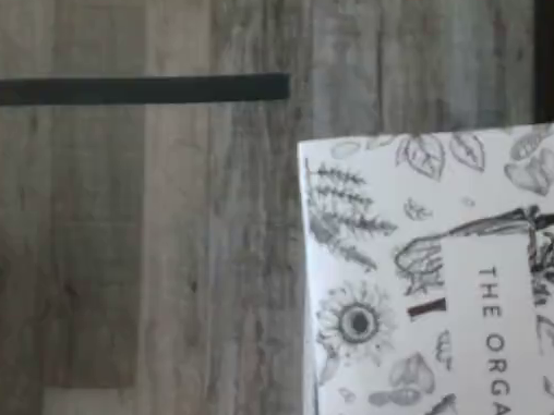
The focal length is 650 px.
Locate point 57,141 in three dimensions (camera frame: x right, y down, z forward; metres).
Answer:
(-0.155, -0.047, 0.471)

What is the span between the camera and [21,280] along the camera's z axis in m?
0.462

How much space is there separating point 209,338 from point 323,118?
0.561 ft

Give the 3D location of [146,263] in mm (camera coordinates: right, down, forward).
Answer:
(-90, 39, 457)

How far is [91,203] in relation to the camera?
0.464 metres

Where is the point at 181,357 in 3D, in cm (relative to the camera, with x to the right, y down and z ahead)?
(-6.5, 10.3, 44.9)

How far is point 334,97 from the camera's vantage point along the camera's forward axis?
18.06 inches

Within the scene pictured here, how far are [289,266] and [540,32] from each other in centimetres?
23.4

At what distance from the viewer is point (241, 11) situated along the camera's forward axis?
1.540ft

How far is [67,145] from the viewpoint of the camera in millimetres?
470

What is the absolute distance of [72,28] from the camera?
47.8 centimetres

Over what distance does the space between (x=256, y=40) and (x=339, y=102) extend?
7.3 centimetres

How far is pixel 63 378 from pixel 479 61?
35.9cm

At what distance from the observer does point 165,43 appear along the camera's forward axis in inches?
18.57

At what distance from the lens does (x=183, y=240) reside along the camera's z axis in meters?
0.457

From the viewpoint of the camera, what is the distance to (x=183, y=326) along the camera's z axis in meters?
0.451

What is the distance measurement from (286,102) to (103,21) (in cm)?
14.4
